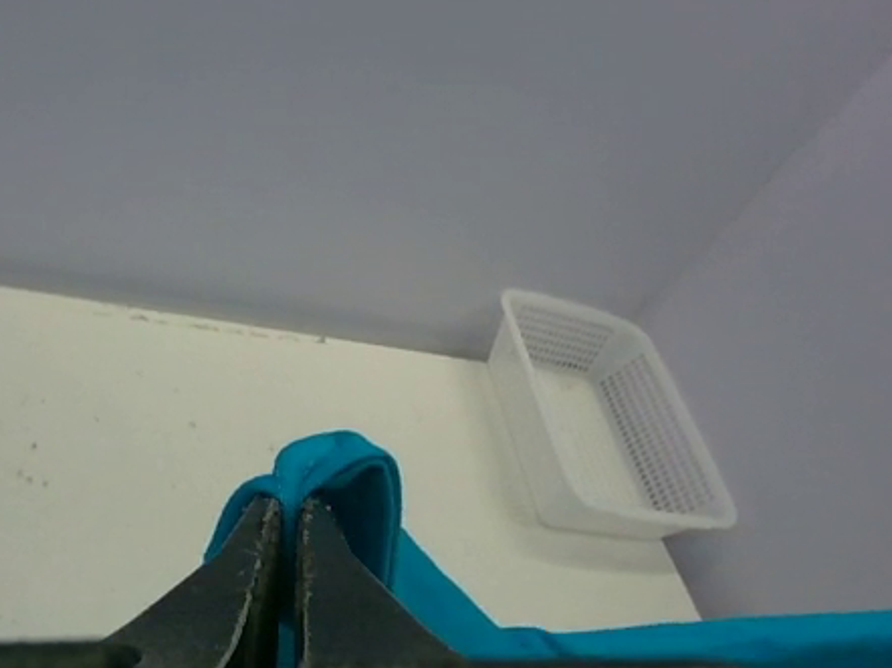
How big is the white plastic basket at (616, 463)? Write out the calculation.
True size ≈ 33.8 cm
Edge pixels: (561, 301), (645, 537)
Apparent size = √((645 - 561)² + (537 - 301)²) = 251 px
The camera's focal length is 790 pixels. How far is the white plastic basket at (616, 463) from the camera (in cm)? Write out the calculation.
Distance from the camera = focal length · true size / apparent size = 790 · 33.8 / 251 = 106.4 cm
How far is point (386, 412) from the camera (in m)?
0.968
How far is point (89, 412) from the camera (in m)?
0.784
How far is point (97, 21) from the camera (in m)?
0.660
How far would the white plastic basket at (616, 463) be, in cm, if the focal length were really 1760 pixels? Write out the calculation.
Distance from the camera = focal length · true size / apparent size = 1760 · 33.8 / 251 = 237.0 cm
